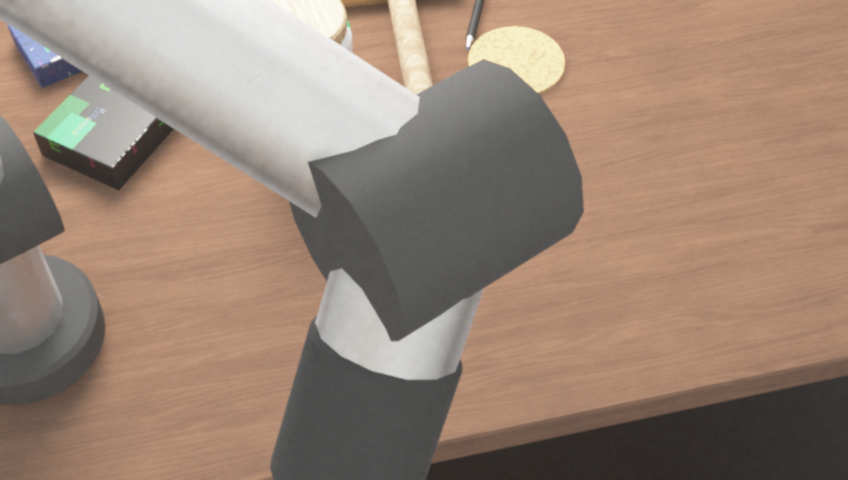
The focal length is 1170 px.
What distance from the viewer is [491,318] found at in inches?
35.17

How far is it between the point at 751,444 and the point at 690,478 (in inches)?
4.40

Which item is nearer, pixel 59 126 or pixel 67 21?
pixel 67 21

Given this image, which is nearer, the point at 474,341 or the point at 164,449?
the point at 164,449

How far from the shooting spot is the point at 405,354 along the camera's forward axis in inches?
19.45

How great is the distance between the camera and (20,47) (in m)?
1.038

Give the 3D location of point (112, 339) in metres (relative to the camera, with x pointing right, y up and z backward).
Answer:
(-0.234, -0.075, -0.881)

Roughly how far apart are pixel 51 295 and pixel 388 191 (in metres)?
0.452

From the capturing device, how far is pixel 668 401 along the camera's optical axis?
861 millimetres

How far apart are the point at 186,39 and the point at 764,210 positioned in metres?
0.626

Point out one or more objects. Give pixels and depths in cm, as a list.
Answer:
- coaster (522, 55): 105.7 cm

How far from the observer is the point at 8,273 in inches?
30.28

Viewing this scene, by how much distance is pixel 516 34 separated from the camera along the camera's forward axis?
107.3cm

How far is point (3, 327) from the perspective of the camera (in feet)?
2.641

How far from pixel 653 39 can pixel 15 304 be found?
0.607 meters

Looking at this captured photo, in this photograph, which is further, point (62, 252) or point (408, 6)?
point (408, 6)

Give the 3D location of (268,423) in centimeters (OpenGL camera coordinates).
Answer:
(-11.1, -13.1, -83.9)

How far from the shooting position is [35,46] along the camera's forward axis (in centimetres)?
103.0
